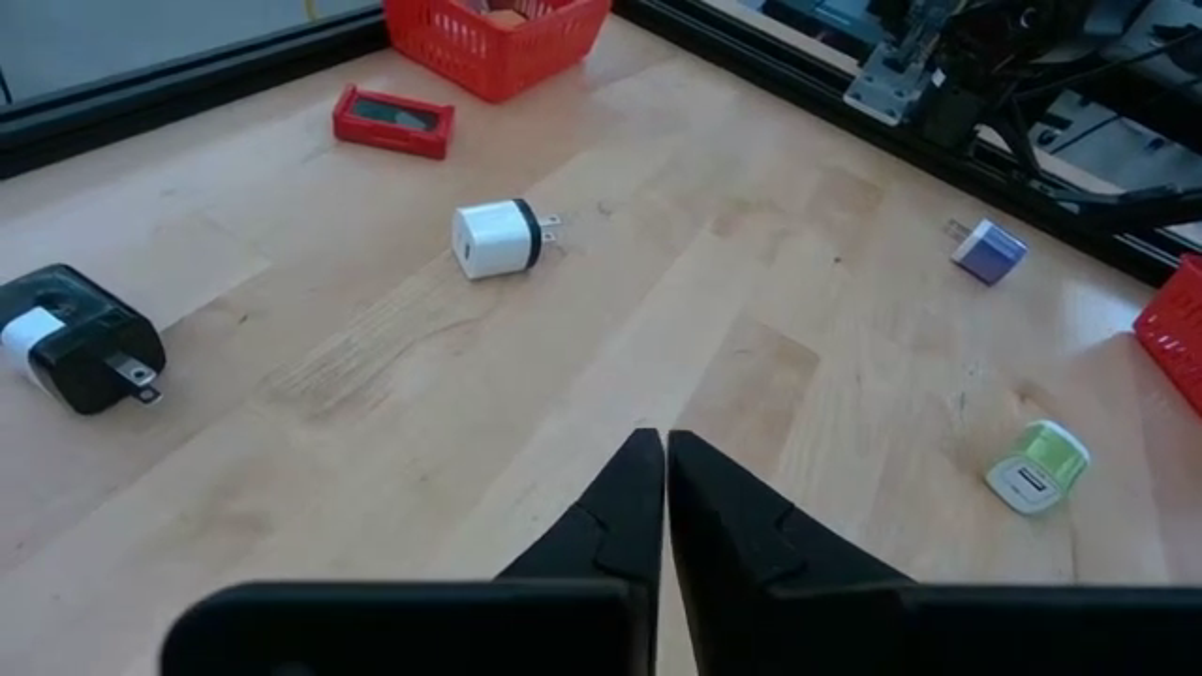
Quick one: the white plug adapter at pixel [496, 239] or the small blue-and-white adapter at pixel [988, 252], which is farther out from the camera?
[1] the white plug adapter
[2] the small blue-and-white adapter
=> 2
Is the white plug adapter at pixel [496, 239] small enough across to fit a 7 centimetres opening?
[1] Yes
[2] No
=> 1
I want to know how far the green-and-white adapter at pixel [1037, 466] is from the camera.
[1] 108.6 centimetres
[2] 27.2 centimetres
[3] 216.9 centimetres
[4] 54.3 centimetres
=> 2
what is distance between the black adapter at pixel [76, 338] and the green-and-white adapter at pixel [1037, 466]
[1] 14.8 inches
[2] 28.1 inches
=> 1
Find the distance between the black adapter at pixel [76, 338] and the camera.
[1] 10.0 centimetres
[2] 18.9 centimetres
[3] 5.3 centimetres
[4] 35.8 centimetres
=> 2
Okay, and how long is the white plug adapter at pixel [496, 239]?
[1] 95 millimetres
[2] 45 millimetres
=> 2
